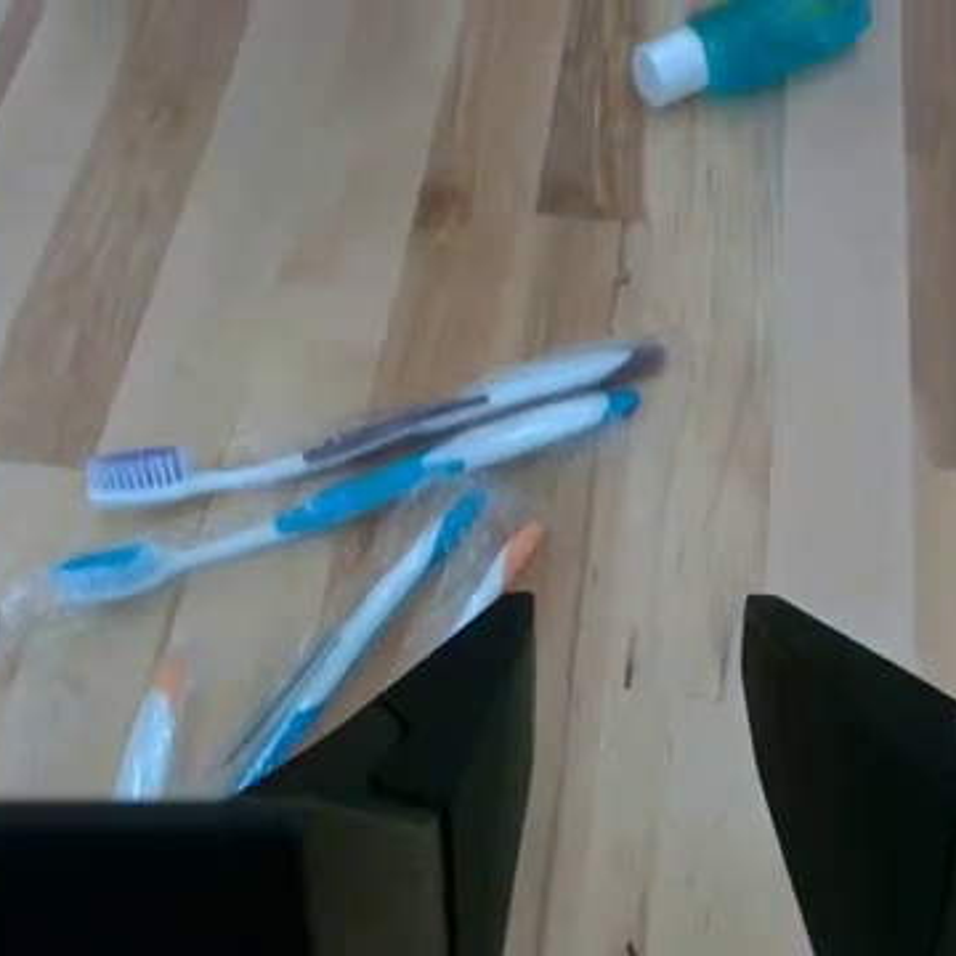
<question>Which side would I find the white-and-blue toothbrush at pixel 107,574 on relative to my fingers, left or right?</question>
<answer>Left.</answer>
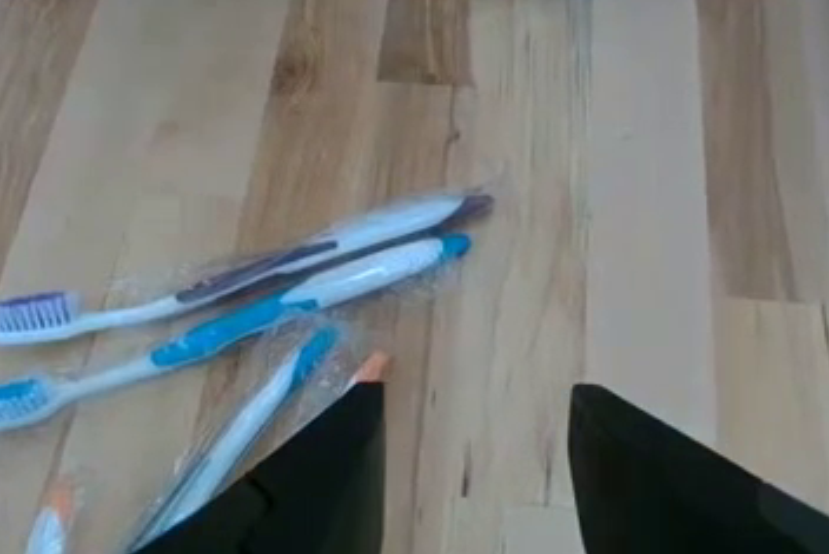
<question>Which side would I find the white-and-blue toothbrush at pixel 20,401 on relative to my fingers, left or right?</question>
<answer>Left.</answer>
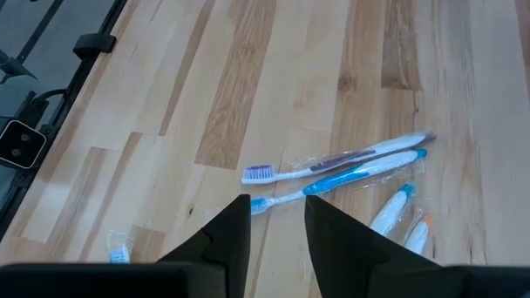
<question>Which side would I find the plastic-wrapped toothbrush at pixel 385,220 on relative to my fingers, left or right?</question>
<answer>Right.</answer>
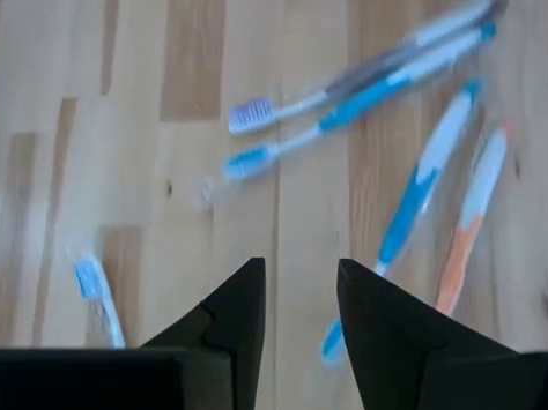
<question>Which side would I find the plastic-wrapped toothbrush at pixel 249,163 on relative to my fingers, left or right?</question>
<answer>Left.</answer>
